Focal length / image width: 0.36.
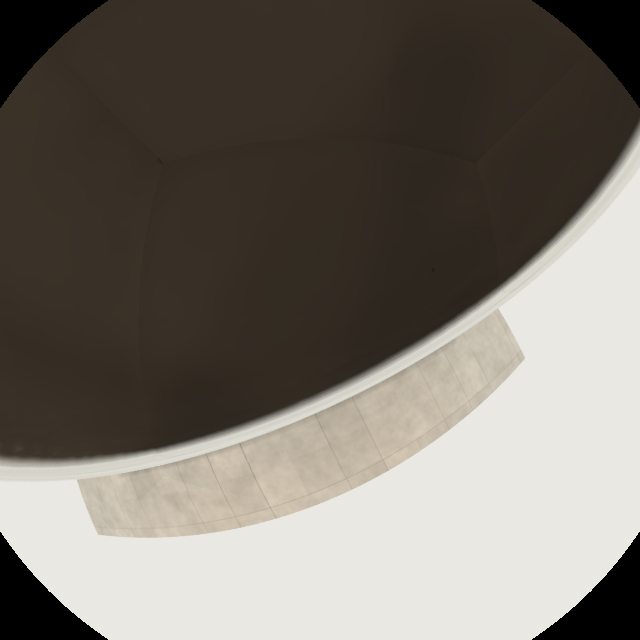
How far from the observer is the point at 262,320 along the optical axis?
6.16 inches

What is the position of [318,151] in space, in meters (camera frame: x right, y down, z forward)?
(-0.001, -0.058, 0.064)

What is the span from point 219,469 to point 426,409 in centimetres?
164.8

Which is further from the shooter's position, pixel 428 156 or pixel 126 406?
pixel 126 406

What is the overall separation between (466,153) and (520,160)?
0.257ft

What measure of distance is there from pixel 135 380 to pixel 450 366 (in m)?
2.07

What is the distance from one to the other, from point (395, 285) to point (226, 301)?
0.15m

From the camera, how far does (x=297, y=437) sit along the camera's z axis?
1491 mm

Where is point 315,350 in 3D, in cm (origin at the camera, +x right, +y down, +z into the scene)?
(-0.6, 3.8, 28.7)

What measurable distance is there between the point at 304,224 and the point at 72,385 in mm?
205

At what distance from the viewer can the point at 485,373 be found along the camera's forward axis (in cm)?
172.0

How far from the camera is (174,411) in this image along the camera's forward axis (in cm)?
27.0

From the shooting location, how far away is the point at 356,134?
0.06 m

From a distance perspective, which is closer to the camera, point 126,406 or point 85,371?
point 85,371

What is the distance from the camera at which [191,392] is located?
22.7 cm

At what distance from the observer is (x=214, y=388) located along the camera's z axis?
25.0 cm

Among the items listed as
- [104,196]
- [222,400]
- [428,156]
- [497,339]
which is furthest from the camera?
[497,339]

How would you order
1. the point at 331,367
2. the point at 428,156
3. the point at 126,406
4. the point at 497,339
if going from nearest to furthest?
1. the point at 428,156
2. the point at 126,406
3. the point at 331,367
4. the point at 497,339

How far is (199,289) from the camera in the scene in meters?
0.10

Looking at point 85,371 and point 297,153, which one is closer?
point 297,153

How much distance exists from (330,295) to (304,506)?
1.75 metres

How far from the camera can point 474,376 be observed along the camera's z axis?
1.71m

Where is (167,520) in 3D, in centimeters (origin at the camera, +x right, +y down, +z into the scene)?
(-125.3, 164.8, 108.0)
